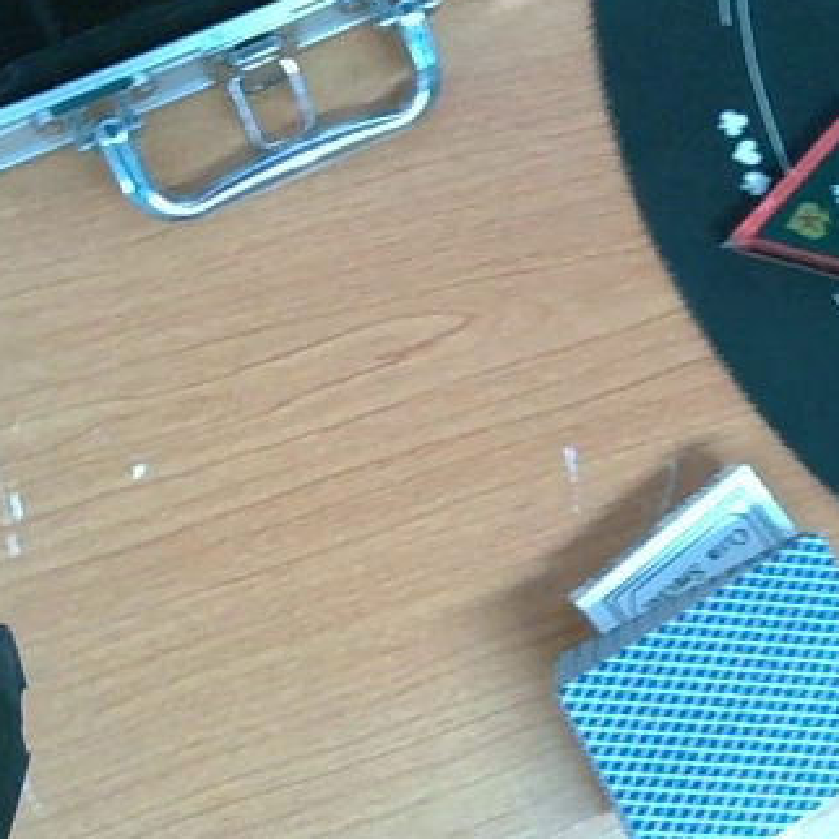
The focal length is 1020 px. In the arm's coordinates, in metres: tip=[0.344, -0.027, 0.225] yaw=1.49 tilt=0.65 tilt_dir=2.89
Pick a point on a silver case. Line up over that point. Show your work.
Silver case: at (243, 50)
Going straight down, the gripper lands at: (399, 585)
Error right in the image ≈ -0.049 m
Error up in the image ≈ 0.151 m
Image right, in the arm's axes = (cos(yaw), sin(yaw)) = (cos(1.49), sin(1.49)) = (0.081, 0.997)
Image up, in the arm's axes = (-sin(yaw), cos(yaw)) = (-0.997, 0.081)
Move = error right × image right + error up × image up = -0.049 × (0.081, 0.997) + 0.151 × (-0.997, 0.081) = (-0.155, -0.037) m
New position = tip + move = (0.344, -0.027) + (-0.155, -0.037) = (0.189, -0.064) m
Length of the move = √((-0.155)² + (-0.037)²) = 0.159 m
Lined up already (within 0.02 m)? 0.159 ≥ 0.02, so no
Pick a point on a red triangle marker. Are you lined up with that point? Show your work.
Red triangle marker: at (835, 220)
Going straight down, the gripper lands at: (399, 585)
Error right in the image ≈ 0.140 m
Error up in the image ≈ 0.116 m
Image right, in the arm's axes = (cos(yaw), sin(yaw)) = (cos(1.49), sin(1.49)) = (0.081, 0.997)
Image up, in the arm's axes = (-sin(yaw), cos(yaw)) = (-0.997, 0.081)
Move = error right × image right + error up × image up = 0.140 × (0.081, 0.997) + 0.116 × (-0.997, 0.081) = (-0.104, 0.149) m
New position = tip + move = (0.344, -0.027) + (-0.104, 0.149) = (0.240, 0.122) m
Length of the move = √((-0.104)² + 0.149²) = 0.182 m
Lined up (within 0.02 m)? 0.182 ≥ 0.02, so no
